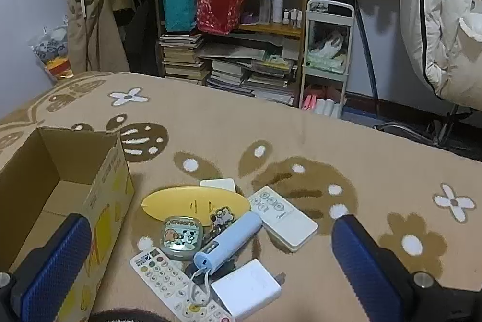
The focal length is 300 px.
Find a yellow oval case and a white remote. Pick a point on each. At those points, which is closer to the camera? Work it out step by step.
Yellow oval case: at (197, 202), depth ≈ 39.0 cm
White remote: at (208, 321), depth ≈ 25.5 cm
Comparison: 25.5 < 39.0
Closer: white remote
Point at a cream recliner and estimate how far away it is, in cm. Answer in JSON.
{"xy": [432, 20], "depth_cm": 58.1}
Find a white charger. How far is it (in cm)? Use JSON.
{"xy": [248, 289], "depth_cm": 28.5}
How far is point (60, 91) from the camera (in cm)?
76.5
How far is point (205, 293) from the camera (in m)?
0.29
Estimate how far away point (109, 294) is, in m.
0.30
